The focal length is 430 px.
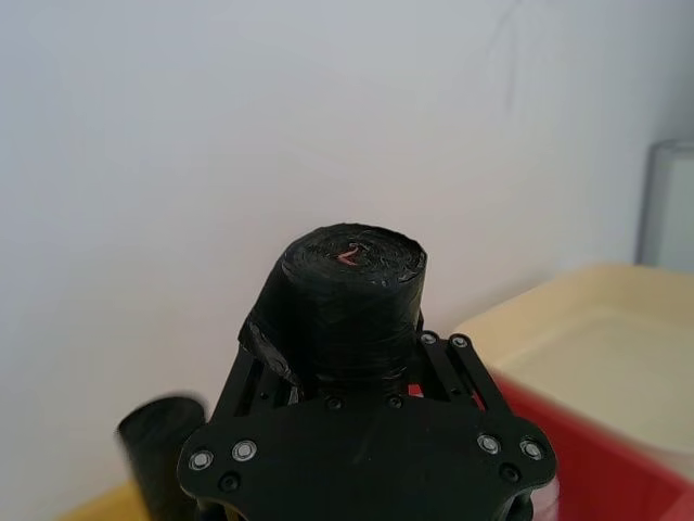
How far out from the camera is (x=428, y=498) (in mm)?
90

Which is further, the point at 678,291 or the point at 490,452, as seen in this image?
the point at 678,291

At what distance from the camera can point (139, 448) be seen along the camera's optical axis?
0.707 ft

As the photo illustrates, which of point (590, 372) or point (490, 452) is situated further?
point (590, 372)

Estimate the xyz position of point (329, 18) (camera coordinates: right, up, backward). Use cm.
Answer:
(-1.7, 22.4, -38.7)

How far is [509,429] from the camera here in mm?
108

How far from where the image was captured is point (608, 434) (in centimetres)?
31.4

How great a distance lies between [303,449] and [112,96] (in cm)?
31.1

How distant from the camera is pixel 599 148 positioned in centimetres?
69.0

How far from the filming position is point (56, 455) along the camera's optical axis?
13.42 inches

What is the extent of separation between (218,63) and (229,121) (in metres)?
0.04

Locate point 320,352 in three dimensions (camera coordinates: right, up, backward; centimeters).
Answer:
(-0.8, -2.4, -12.0)

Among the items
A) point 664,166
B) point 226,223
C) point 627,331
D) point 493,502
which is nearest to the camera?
point 493,502

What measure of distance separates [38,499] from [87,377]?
0.11 metres

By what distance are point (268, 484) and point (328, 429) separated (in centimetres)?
2.0

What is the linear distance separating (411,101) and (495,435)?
0.42m

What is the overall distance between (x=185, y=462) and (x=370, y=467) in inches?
1.66

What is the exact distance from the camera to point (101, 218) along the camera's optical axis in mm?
322

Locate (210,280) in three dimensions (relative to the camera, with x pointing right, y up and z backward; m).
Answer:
(-0.121, -0.013, -0.378)

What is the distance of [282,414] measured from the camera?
0.360 feet

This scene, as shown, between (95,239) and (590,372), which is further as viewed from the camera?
(590,372)

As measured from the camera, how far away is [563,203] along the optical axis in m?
0.67

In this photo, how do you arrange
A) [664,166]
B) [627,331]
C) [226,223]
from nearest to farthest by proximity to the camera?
[226,223]
[627,331]
[664,166]
